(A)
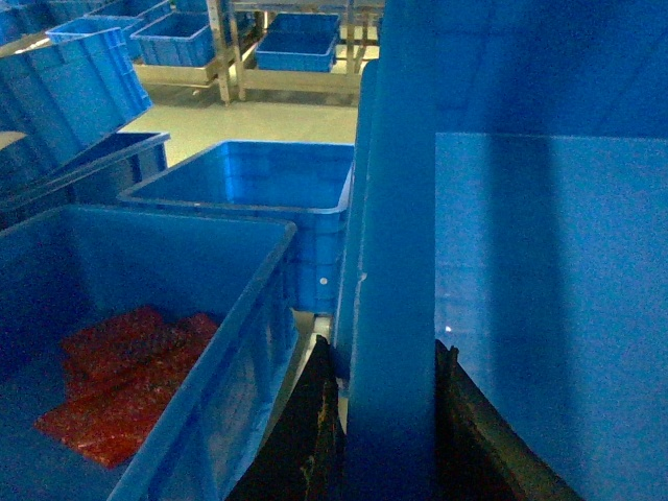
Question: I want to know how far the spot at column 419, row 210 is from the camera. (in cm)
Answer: 9.1 centimeters from the camera.

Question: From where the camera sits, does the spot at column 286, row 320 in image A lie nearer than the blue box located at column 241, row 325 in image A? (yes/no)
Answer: No.

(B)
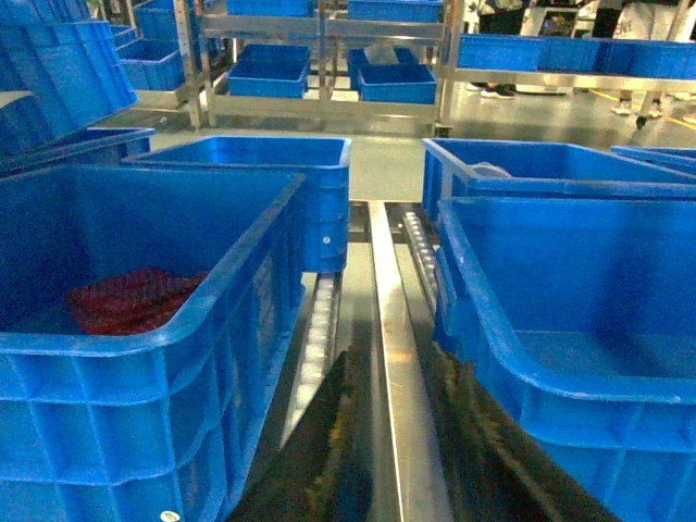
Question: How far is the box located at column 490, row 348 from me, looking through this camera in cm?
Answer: The camera is 21.3 centimeters from the box located at column 490, row 348.

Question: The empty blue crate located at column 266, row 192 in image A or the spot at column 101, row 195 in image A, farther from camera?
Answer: My answer is the empty blue crate located at column 266, row 192 in image A.

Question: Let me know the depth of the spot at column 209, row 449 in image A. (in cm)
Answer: Around 29.9 centimeters.

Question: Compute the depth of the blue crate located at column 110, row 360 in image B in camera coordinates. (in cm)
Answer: Roughly 17.8 centimeters.

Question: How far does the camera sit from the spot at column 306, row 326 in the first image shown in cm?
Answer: Roughly 59.5 centimeters.

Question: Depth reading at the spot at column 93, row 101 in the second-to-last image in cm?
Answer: 74.8 centimeters from the camera.

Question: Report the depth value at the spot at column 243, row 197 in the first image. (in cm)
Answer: The spot at column 243, row 197 in the first image sits about 96.9 centimeters away.

